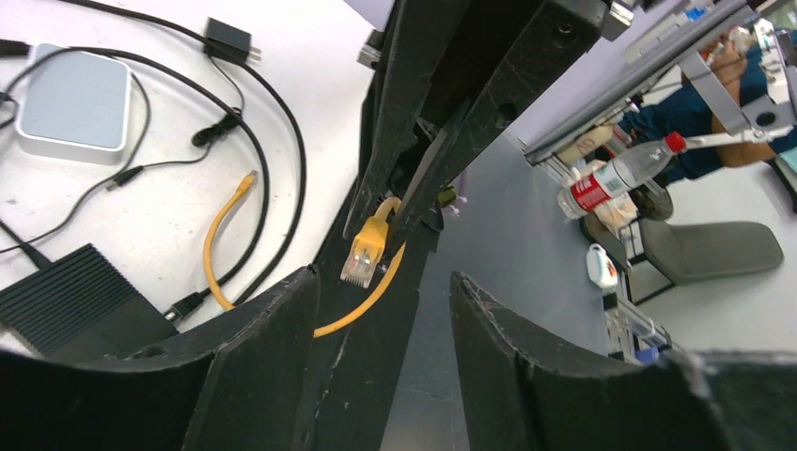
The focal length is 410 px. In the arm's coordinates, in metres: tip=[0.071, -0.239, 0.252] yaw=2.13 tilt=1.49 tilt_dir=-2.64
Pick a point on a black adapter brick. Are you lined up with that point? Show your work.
Black adapter brick: pixel (75, 312)
Where the gripper would land, going straight down: (360, 291)
Offset right in the image: about -0.101 m
Offset up in the image: about 0.033 m, after correcting for the viewing angle (in raw pixels, the point is below the landing spot)
Image right, in the arm's axes = (cos(yaw), sin(yaw)) = (cos(2.13), sin(2.13)) = (-0.531, 0.848)
Image up, in the arm's axes = (-sin(yaw), cos(yaw)) = (-0.848, -0.531)
Move = offset right * image right + offset up * image up = -0.101 * (-0.531, 0.848) + 0.033 * (-0.848, -0.531) = (0.026, -0.103) m
Target = tip + move = (0.071, -0.239) + (0.026, -0.103) = (0.097, -0.342) m
Distance to move = sqrt(0.026^2 + (-0.103)^2) = 0.106 m
Lined up (within 0.02 m)? 0.106 >= 0.02, so no
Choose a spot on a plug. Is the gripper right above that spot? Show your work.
Plug: pixel (227, 46)
Where the gripper would land, going straight down: (360, 291)
Offset right in the image: about -0.078 m
Offset up in the image: about 0.356 m
Image right, in the arm's axes = (cos(yaw), sin(yaw)) = (cos(2.13), sin(2.13)) = (-0.531, 0.848)
Image up, in the arm's axes = (-sin(yaw), cos(yaw)) = (-0.848, -0.531)
Move = offset right * image right + offset up * image up = -0.078 * (-0.531, 0.848) + 0.356 * (-0.848, -0.531) = (-0.260, -0.255) m
Target = tip + move = (0.071, -0.239) + (-0.260, -0.255) = (-0.189, -0.494) m
Distance to move = sqrt((-0.260)^2 + (-0.255)^2) = 0.364 m
Lined up (within 0.02 m)? 0.364 >= 0.02, so no
